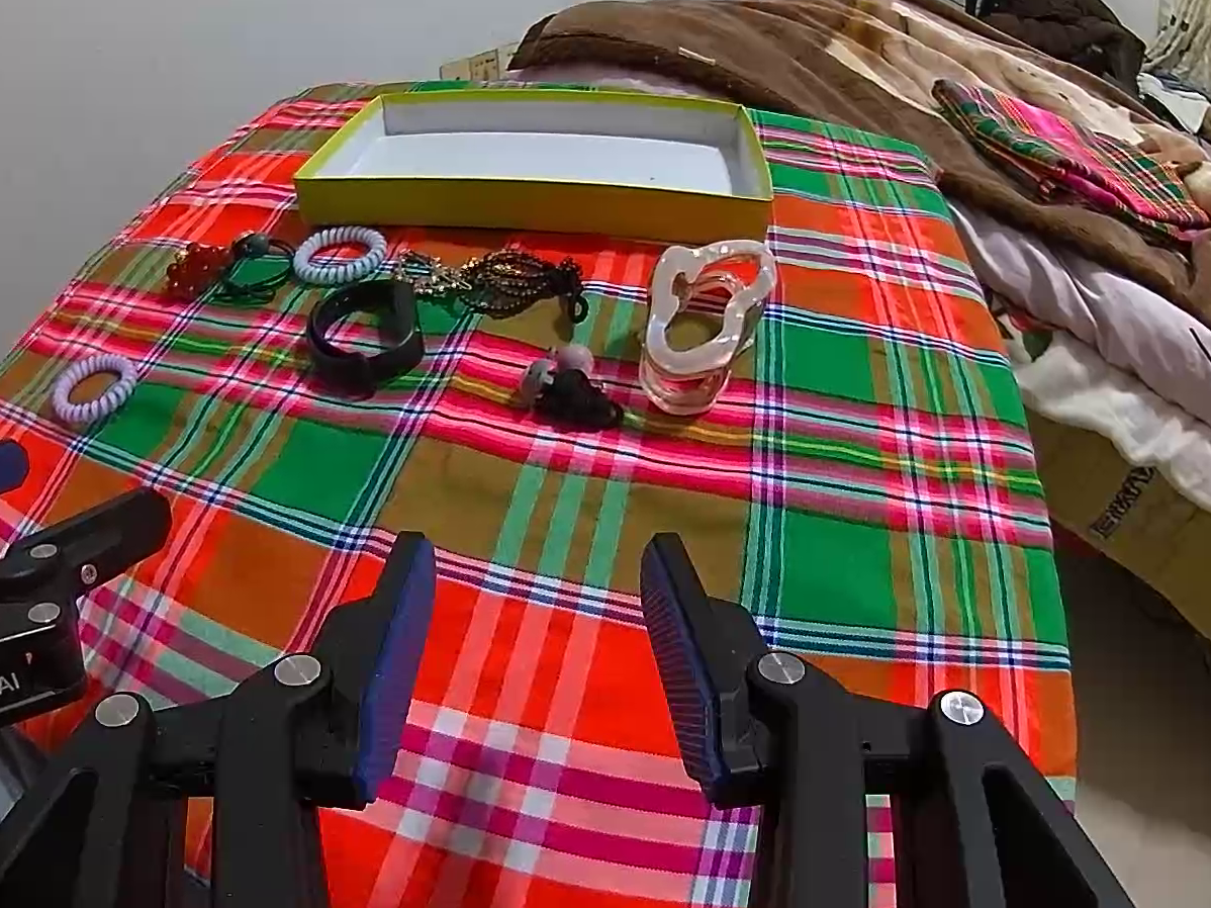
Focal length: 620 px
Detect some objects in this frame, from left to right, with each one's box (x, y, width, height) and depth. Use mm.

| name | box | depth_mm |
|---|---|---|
| lavender spiral hair tie | [52, 354, 85, 73] | 243 |
| black hair tie | [215, 233, 79, 72] | 345 |
| lavender spiral hair tie | [292, 226, 95, 61] | 318 |
| yellow white box | [295, 88, 477, 156] | 394 |
| black wristband | [306, 279, 119, 115] | 298 |
| brown beaded hair tie | [393, 249, 195, 75] | 300 |
| black hair tie | [535, 368, 89, 63] | 240 |
| pink plastic hair claw | [640, 240, 137, 176] | 235 |

